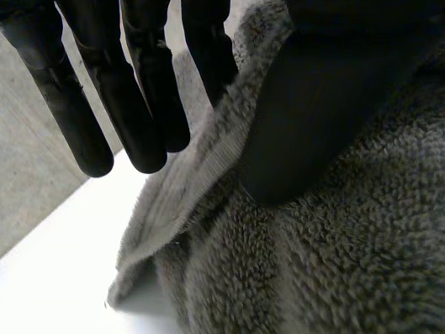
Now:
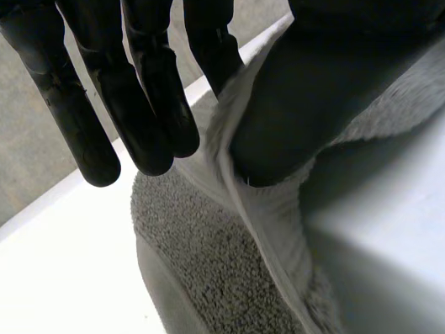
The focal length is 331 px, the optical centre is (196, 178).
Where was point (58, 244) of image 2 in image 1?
out of view
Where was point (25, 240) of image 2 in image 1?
out of view
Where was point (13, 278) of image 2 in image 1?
out of view
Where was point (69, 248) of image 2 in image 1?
out of view
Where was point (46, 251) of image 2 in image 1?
out of view
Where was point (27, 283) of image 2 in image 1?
out of view
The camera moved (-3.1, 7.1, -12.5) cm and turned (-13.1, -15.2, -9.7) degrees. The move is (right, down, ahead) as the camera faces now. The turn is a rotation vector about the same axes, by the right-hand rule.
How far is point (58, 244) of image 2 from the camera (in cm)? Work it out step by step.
Same point in image 1: out of view, so can't triangulate
Depth by eye ≈ 44.0 cm
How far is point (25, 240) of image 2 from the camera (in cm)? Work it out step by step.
Same point in image 1: out of view, so can't triangulate
Depth by eye ≈ 52.9 cm
